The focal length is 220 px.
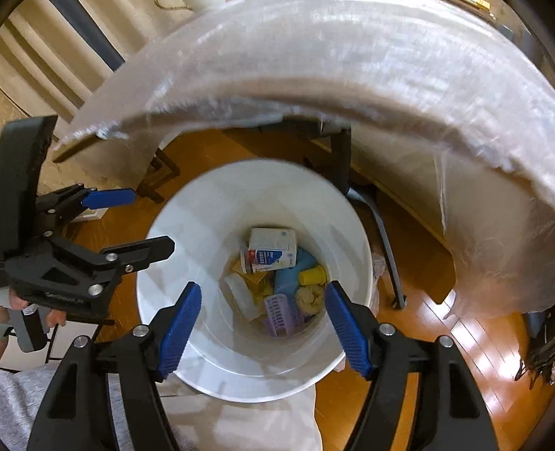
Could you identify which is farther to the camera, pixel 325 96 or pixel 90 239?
pixel 90 239

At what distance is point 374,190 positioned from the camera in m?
0.813

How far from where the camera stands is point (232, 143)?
1.405 metres

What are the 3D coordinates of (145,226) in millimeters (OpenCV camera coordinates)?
(-817, 4, 1206)

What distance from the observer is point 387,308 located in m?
0.760

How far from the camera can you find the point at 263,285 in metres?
0.415

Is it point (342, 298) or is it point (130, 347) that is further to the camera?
point (342, 298)

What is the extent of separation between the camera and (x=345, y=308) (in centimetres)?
8.7

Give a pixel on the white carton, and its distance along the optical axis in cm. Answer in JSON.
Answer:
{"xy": [272, 248], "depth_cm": 36.6}

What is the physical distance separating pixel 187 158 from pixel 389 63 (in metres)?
1.597

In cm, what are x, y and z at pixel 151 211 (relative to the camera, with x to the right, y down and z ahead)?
(-79.1, -9.2, 124.5)

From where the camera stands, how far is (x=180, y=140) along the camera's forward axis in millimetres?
1566

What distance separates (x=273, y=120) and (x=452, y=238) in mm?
529

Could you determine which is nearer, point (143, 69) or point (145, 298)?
point (143, 69)

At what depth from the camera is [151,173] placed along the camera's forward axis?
57.97 inches

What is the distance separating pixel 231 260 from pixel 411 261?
757mm

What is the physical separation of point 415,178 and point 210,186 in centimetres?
53.1

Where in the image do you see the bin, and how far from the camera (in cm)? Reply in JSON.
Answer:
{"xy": [189, 220], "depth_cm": 31.0}

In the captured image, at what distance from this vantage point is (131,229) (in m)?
1.233
